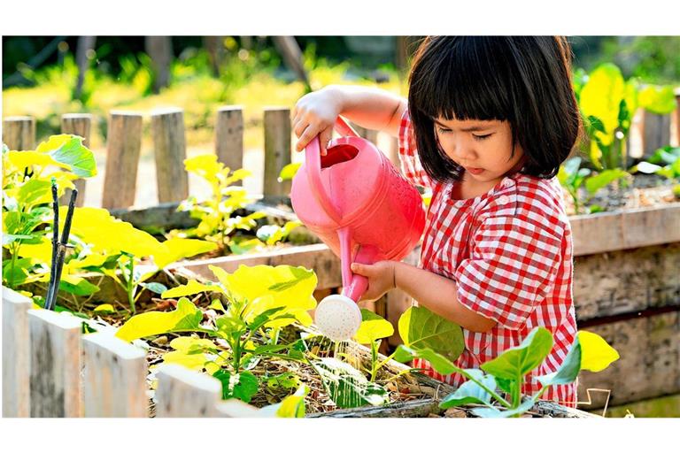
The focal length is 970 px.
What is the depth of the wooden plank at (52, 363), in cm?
115.4
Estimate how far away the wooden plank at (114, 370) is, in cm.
106.5
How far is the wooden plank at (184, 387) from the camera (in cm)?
98.0
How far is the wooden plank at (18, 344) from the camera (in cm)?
123.6
